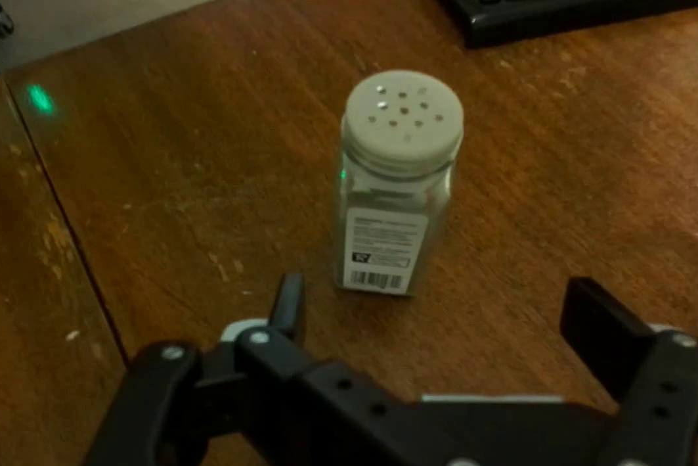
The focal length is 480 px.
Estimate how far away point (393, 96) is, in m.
0.16
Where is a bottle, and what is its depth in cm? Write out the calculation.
Location: (404, 114)
Opposite edges: (338, 174), (450, 188)
Size in the image = sqrt((450 - 338)^2 + (188 - 174)^2) = 113 px
Real size ≈ 4.0 cm
Distance from the camera = focal length * real size / size in the image = 480 * 4.0 / 113 = 17.0 cm
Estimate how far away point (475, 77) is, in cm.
32.0
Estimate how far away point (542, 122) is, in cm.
30.0
